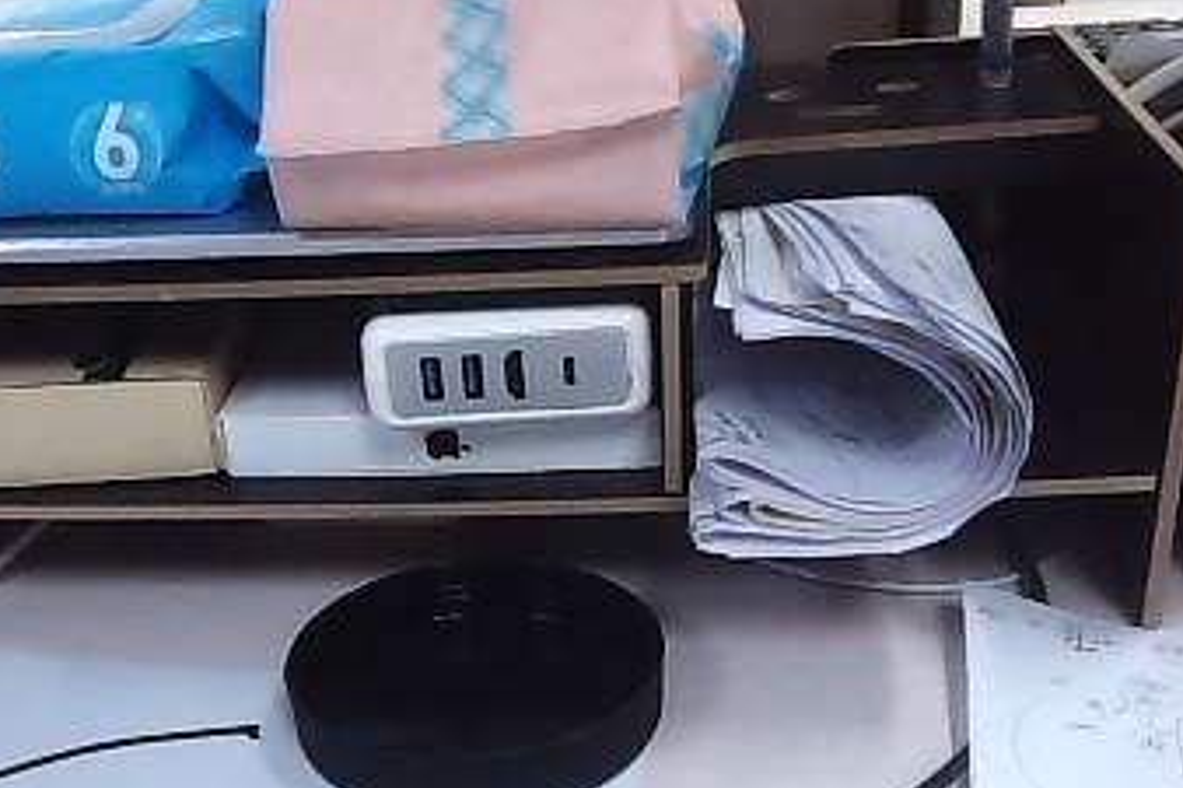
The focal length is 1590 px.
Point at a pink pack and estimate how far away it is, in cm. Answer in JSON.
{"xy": [505, 36], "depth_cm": 39.8}
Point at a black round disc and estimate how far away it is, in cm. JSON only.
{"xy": [474, 688], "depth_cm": 41.7}
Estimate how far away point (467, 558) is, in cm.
46.1
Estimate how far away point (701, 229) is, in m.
0.430
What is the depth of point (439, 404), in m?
0.435
